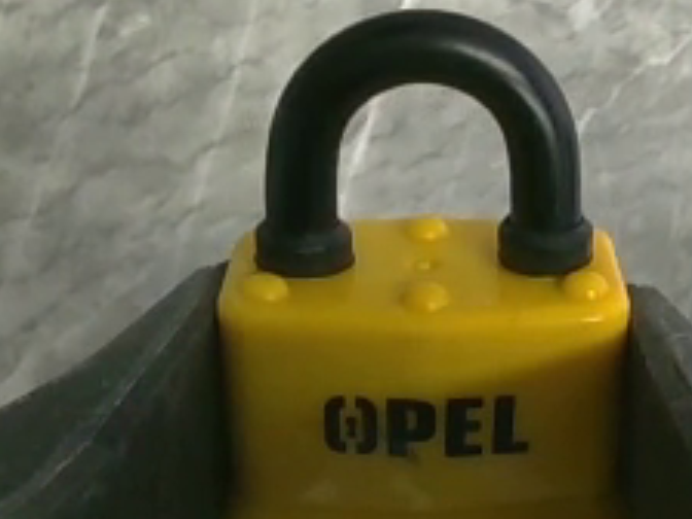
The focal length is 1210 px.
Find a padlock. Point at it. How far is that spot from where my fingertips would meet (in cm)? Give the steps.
Where the fingertips would meet: at (439, 309), depth ≈ 14.9 cm
Padlock: at (418, 366), depth ≈ 12.3 cm
Forward = object depth - fingertip depth = 12.3 - 14.9 = -2.6 cm
Right of the fingertips ≈ -0.1 cm
Down from the fingertips ≈ 0.3 cm
Straight-line distance = √(forward² + right² + down²) = √((-2.6)² + (-0.1)² + 0.3²) = 2.6 cm
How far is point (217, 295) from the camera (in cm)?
13.4
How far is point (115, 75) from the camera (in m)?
0.238
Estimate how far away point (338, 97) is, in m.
0.121
